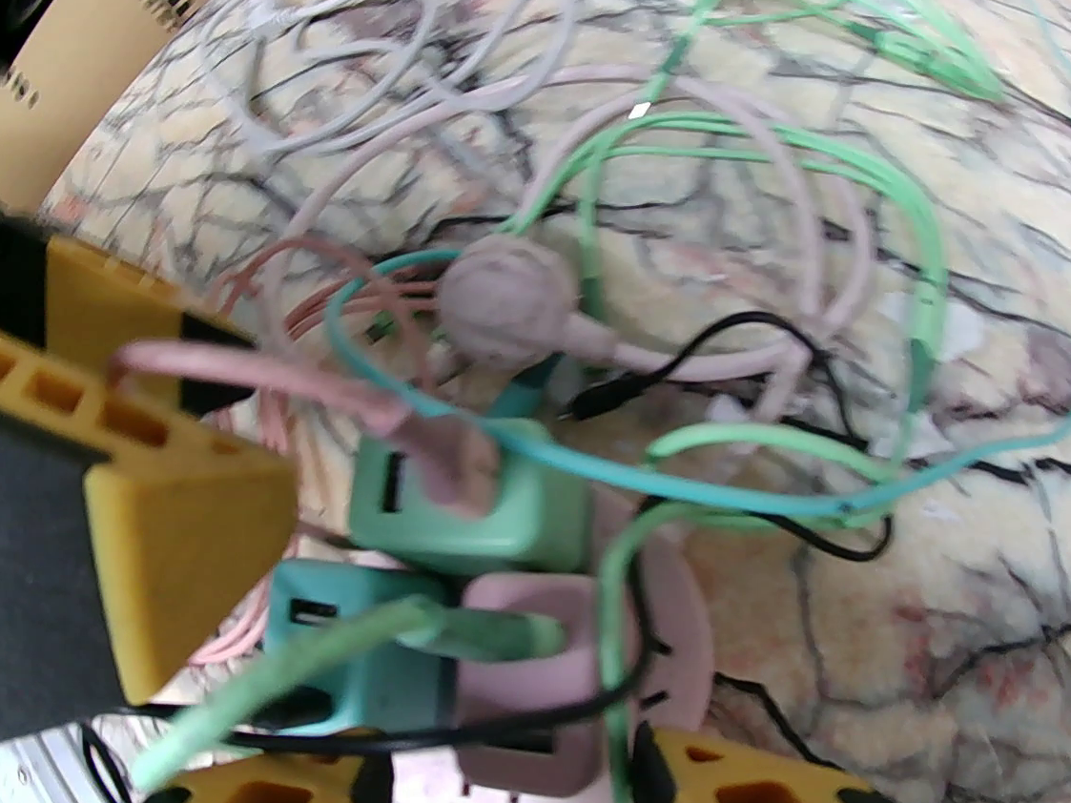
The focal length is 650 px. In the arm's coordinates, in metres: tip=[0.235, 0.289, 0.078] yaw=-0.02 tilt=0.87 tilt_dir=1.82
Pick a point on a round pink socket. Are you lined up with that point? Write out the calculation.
Round pink socket: at (431, 789)
Going straight down, the gripper lands at: (544, 702)
Offset right in the image ≈ -0.040 m
Offset up in the image ≈ -0.031 m
Image right, in the arm's axes = (cos(yaw), sin(yaw)) = (cos(-0.02), sin(-0.02)) = (1.000, -0.020)
Image up, in the arm's axes = (-sin(yaw), cos(yaw)) = (0.020, 1.000)
Move = offset right × image right + offset up × image up = -0.040 × (1.000, -0.020) + (-0.031) × (0.020, 1.000) = (-0.041, -0.030) m
Goal = tip + move = (0.235, 0.289) + (-0.041, -0.030) = (0.194, 0.259) m
Distance to move = √((-0.041)² + (-0.030)²) = 0.051 m
Lined up (within 0.02 m)? 0.051 ≥ 0.02, so no
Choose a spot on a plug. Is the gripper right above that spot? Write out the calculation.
Plug: at (537, 525)
Going straight down, the gripper lands at: (544, 702)
Offset right in the image ≈ -0.002 m
Offset up in the image ≈ 0.031 m
Image right, in the arm's axes = (cos(yaw), sin(yaw)) = (cos(-0.02), sin(-0.02)) = (1.000, -0.020)
Image up, in the arm's axes = (-sin(yaw), cos(yaw)) = (0.020, 1.000)
Move = offset right × image right + offset up × image up = -0.002 × (1.000, -0.020) + 0.031 × (0.020, 1.000) = (-0.001, 0.031) m
Goal = tip + move = (0.235, 0.289) + (-0.001, 0.031) = (0.234, 0.320) m
Distance to move = √((-0.001)² + 0.031²) = 0.031 m
Lined up (within 0.02 m)? 0.031 ≥ 0.02, so no
